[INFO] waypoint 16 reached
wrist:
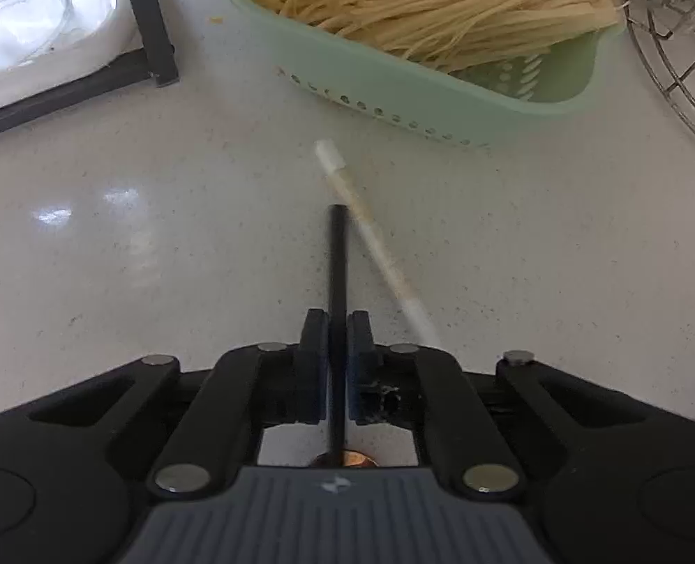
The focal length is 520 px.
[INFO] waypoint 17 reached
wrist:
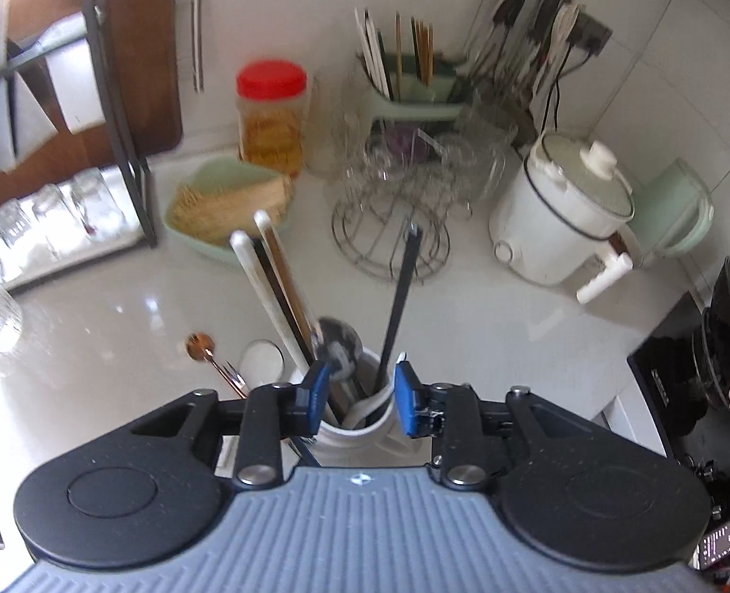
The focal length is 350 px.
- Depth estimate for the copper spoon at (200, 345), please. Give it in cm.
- 35.5 centimeters
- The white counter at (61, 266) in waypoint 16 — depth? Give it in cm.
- 17.8 centimeters
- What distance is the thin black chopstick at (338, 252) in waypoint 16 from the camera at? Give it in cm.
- 18.9 centimeters
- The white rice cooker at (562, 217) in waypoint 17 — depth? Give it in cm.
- 39.8 centimeters
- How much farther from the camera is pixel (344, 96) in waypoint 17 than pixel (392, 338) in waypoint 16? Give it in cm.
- 25.0 centimeters
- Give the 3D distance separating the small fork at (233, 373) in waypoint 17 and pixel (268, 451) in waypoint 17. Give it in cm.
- 31.6 centimeters
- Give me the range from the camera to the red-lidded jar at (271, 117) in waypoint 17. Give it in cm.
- 40.5 centimeters
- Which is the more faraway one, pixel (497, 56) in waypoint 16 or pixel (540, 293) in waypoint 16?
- Pixel (540, 293) in waypoint 16
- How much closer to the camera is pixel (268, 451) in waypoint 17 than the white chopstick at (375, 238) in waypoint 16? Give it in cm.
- 12.4 centimeters
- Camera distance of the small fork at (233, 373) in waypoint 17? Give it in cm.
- 35.5 centimeters
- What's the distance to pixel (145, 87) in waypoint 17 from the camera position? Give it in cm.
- 30.7 centimeters
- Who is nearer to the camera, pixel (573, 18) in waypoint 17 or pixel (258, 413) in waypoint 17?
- Pixel (258, 413) in waypoint 17
